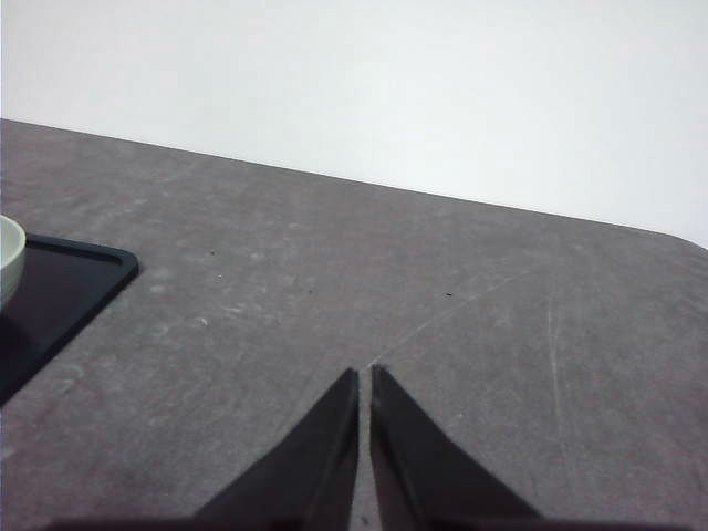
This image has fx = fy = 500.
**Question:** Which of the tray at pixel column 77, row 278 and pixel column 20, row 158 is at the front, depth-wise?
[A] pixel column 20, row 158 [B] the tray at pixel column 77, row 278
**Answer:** B

